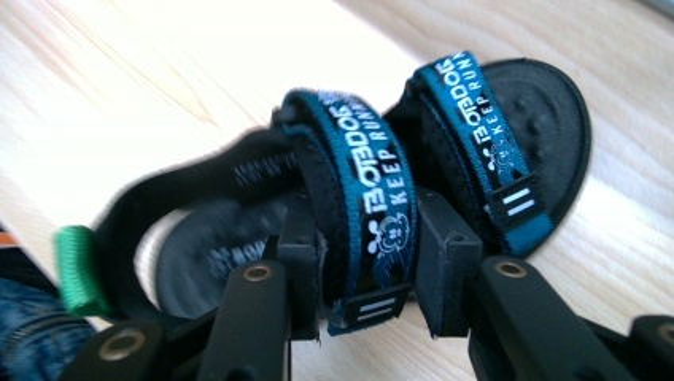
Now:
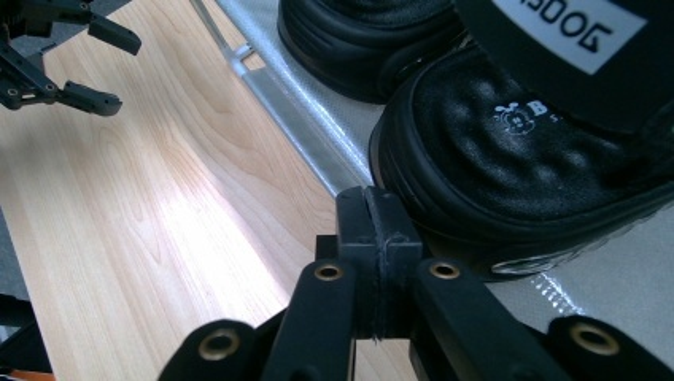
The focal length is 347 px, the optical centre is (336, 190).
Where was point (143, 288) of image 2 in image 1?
[44, 19]
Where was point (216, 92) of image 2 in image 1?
out of view
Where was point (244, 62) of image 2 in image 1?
out of view
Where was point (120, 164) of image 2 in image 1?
out of view
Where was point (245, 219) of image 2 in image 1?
out of view
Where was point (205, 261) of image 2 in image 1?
out of view
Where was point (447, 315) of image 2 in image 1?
on the gripper
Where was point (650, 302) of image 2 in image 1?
out of view
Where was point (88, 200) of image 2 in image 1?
out of view
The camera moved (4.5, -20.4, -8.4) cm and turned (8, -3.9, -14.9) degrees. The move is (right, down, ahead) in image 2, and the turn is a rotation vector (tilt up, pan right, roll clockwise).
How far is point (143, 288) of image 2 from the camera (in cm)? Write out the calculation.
Match in image 1: (44, 19)
Lens distortion: small
Corrected for the turn = (44, 19) rotated by (-8, 3.9, 14.9) degrees = (140, 24)
Disparity in y = 24 - 288 = -264 px
Pixels from centre = 24 - 190 = -166 px
Depth = (focal length · move down - pixels from centre · move ahead) / disparity = (347 · (-20.4) - (-166) · (-8.4)) / (-264) = (-7078.8 - 1394.4) / (-264) = -8473.2 / (-264) = 32.1 cm
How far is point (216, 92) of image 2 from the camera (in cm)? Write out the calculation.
Match in image 1: out of view, so can't triangulate
Estimated depth ≈ 37.3 cm
